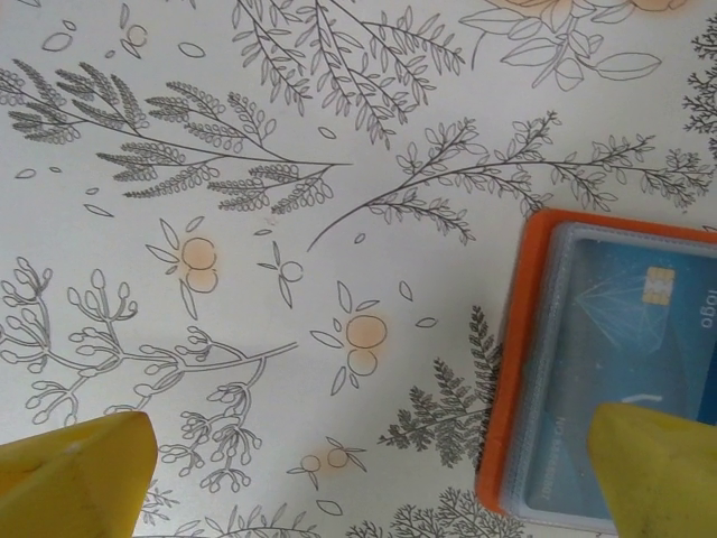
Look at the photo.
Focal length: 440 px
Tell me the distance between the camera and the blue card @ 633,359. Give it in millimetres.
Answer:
131 mm
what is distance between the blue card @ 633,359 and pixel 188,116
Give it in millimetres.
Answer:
154 mm
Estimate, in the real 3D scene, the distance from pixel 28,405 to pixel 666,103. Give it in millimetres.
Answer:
225 mm
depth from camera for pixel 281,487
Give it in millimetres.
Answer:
144 mm
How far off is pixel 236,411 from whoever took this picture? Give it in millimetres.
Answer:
141 mm
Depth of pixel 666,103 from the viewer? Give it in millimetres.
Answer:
137 mm
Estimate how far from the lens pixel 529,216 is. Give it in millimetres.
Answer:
139 mm
